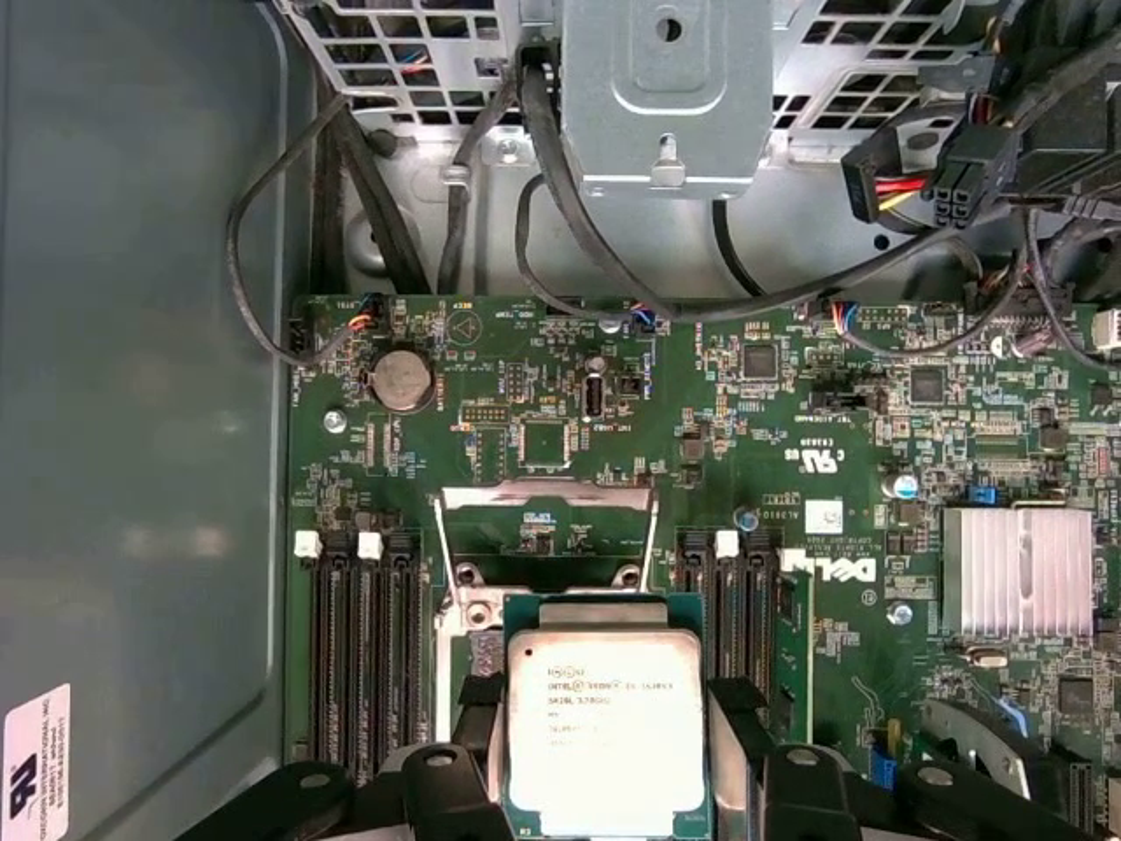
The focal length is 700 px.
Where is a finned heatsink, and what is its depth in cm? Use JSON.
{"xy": [1018, 573], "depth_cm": 22.4}
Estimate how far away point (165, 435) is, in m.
0.17
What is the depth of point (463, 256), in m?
0.26
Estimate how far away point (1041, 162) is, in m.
0.17
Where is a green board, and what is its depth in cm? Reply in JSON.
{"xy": [706, 421], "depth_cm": 23.8}
